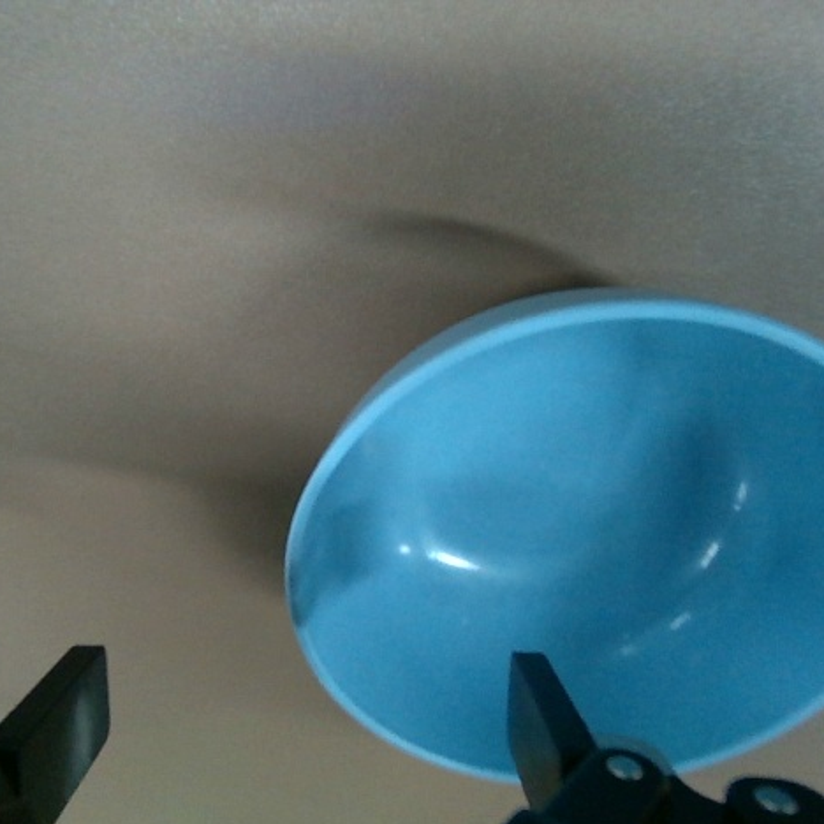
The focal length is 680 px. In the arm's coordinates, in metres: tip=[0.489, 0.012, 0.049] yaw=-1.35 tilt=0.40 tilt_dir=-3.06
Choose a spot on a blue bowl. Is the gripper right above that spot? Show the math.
Blue bowl: pixel (650, 492)
Going straight down, the gripper lands at: (310, 679)
Gap right in the picture ≈ 0.091 m
Gap up in the picture ≈ 0.027 m
Picture right, in the arm's axes = (cos(yaw), sin(yaw)) = (cos(-1.35), sin(-1.35)) = (0.219, -0.976)
Picture up, in the arm's axes = (-sin(yaw), cos(yaw)) = (0.976, 0.219)
Move = gap right × picture right + gap up × picture up = 0.091 × (0.219, -0.976) + 0.027 × (0.976, 0.219) = (0.046, -0.083) m
Target = tip + move = (0.489, 0.012) + (0.046, -0.083) = (0.535, -0.071) m
Distance to move = √(0.046² + (-0.083)²) = 0.095 m
Lined up (within 0.02 m)? 0.095 ≥ 0.02, so no
